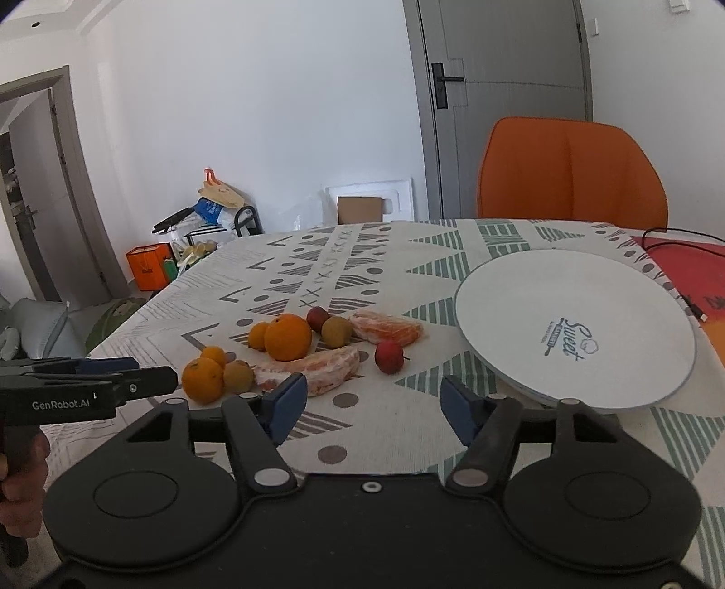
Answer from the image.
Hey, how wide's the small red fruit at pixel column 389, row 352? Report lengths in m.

Approximately 0.022 meters

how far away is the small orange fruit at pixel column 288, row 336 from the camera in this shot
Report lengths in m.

Approximately 0.265 meters

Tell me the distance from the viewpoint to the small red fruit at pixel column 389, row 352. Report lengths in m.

Approximately 0.245 meters

